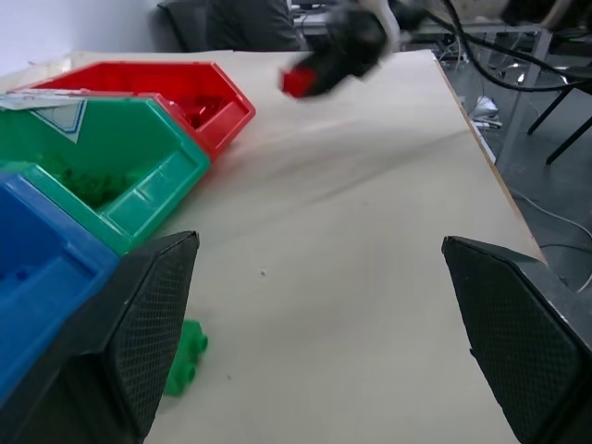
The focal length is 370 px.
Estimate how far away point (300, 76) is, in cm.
32.2
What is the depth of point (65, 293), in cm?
16.4
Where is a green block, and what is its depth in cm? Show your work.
Location: (191, 346)
Opposite edges: (177, 396), (198, 322)
Size in the image = √((198 − 177)² + (396 − 322)²) = 77 px
Actual size ≈ 3.2 cm
Depth = focal length × actual size / size in the image = 370 × 3.2 / 77 = 15.4 cm
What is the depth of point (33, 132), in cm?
29.2
